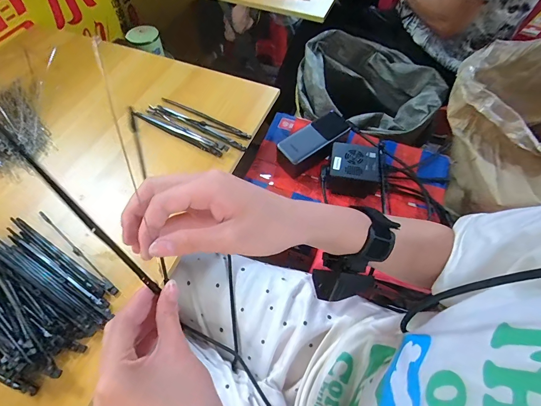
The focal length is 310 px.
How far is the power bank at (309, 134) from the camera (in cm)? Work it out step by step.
Opposite edges: (284, 156), (343, 118)
Physical span ≈ 12.0 cm
Span in the image = √((343 - 284)² + (156 - 118)²) = 70 px
Depth = focal length × physical span / span in the image = 310 × 12.0 / 70 = 53.1 cm
